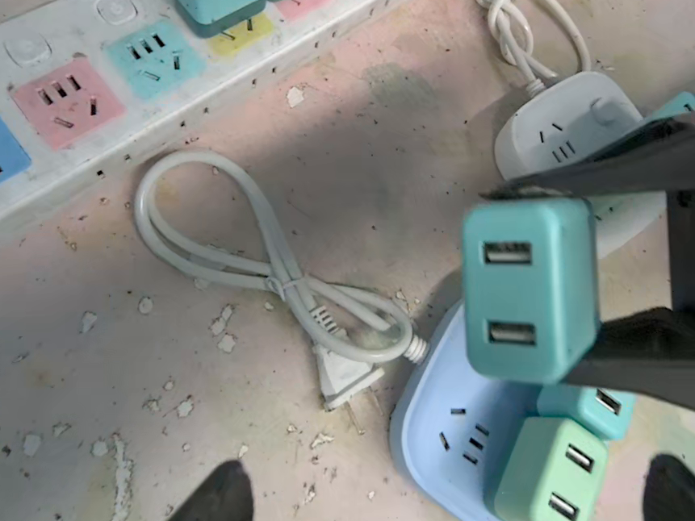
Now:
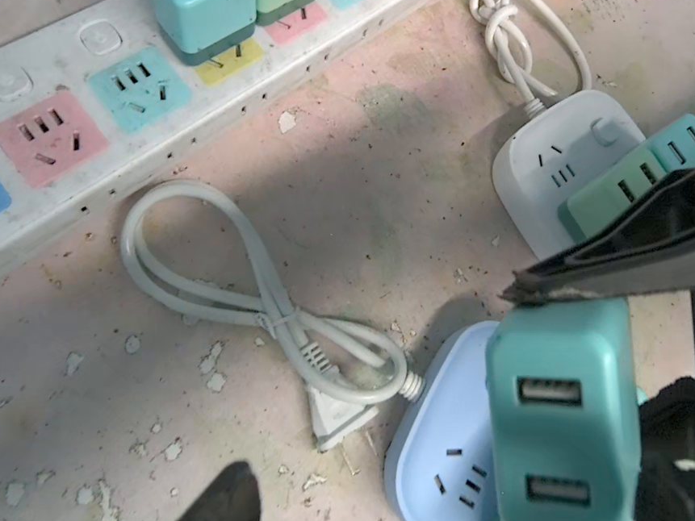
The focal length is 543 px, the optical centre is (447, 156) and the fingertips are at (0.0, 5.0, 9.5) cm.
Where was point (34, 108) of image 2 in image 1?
[52, 74]
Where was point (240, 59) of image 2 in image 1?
[252, 33]
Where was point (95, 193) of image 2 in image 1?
[111, 156]
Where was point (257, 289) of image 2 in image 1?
[267, 254]
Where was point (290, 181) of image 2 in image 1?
[298, 154]
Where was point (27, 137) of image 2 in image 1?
[46, 101]
